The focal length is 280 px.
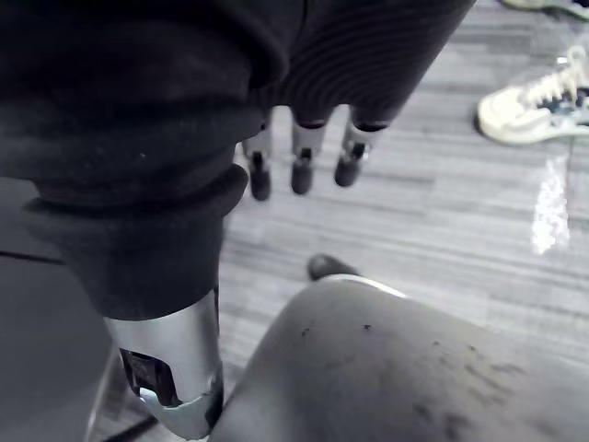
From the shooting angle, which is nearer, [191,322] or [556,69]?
[191,322]

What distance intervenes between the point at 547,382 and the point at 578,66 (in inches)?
21.68

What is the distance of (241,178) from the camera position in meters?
0.068

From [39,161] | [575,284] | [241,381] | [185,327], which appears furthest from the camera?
[575,284]

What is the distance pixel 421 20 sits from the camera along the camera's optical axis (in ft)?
0.215

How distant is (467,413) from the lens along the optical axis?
0.076m

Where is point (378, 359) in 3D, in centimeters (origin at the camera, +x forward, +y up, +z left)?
(9.6, -4.4, -3.1)

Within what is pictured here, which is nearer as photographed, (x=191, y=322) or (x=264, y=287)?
(x=191, y=322)

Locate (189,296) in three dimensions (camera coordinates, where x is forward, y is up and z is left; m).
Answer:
(0.066, -0.015, 0.023)

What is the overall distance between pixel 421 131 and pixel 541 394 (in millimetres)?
563

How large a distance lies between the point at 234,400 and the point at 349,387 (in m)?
0.038

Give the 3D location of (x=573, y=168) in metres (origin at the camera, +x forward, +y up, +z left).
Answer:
(0.475, 0.109, -0.497)

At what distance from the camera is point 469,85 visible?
543mm

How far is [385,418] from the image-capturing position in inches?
2.98

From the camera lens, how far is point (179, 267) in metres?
0.060

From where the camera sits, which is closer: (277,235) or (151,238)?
(151,238)

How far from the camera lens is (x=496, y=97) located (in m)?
0.481

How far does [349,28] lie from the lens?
6.2 centimetres

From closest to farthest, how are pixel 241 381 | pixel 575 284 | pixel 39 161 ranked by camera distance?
pixel 39 161 < pixel 241 381 < pixel 575 284

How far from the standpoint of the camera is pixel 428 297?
1.665 feet

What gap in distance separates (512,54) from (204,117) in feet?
2.409

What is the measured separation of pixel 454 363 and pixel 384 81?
94 mm

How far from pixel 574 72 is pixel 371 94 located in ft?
1.791
